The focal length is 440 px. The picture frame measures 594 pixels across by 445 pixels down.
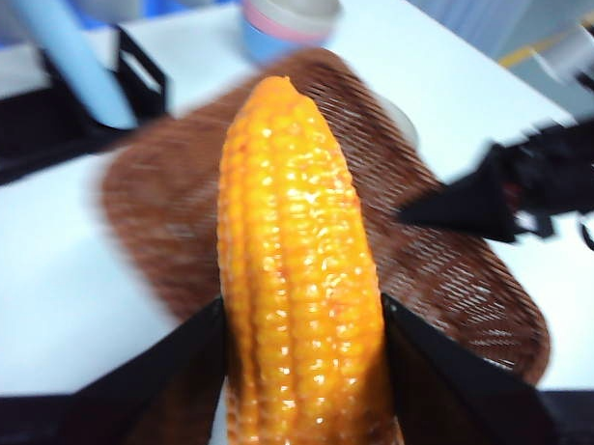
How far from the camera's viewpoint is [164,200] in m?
0.328

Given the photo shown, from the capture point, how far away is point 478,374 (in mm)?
85

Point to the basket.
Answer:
[451, 278]

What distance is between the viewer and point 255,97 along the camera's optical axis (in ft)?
0.426

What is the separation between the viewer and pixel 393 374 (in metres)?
0.113

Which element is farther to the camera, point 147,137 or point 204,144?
point 204,144

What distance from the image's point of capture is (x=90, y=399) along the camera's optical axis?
65 millimetres

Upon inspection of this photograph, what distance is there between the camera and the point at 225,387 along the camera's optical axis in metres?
0.118

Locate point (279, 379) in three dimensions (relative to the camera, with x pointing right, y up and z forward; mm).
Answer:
(-4, -37, 102)

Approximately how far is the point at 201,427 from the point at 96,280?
0.366m

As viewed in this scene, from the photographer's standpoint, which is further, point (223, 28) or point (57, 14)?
point (223, 28)

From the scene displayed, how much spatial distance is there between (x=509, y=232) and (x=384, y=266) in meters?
0.131

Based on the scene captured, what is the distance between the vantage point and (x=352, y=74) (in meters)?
0.334

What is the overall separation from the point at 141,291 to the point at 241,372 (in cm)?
35.2

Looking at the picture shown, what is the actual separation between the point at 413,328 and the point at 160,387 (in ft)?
0.190

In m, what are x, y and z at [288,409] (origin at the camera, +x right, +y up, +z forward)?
(-0.002, -0.043, 0.101)

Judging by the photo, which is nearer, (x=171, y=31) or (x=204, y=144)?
(x=204, y=144)

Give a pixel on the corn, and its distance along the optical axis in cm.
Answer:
(297,278), 10.4 cm

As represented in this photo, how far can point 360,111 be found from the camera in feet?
1.129
